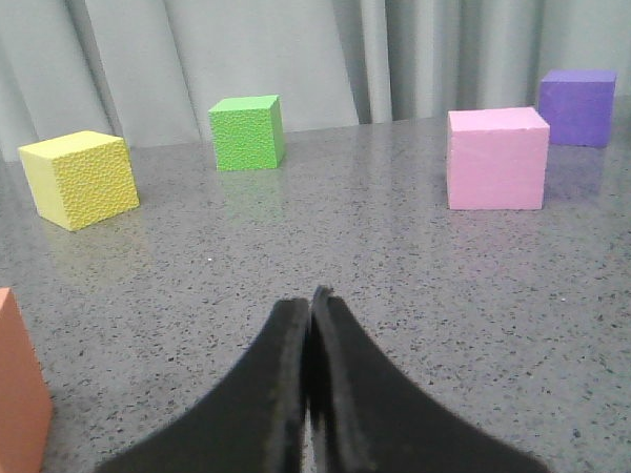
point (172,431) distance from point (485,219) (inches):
12.9
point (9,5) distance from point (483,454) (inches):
25.2
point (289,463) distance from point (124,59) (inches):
23.1
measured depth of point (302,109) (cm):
62.2
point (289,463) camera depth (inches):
2.8
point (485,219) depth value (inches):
14.2
